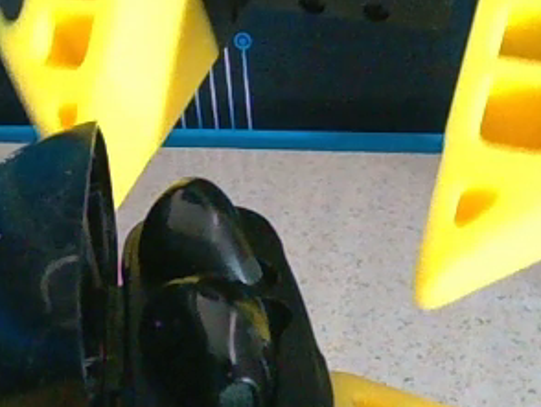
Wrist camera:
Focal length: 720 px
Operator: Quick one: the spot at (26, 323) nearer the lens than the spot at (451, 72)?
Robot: Yes
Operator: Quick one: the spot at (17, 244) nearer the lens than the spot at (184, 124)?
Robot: Yes
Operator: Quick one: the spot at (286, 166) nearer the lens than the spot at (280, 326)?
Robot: No
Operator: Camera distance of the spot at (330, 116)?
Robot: 73.2 cm
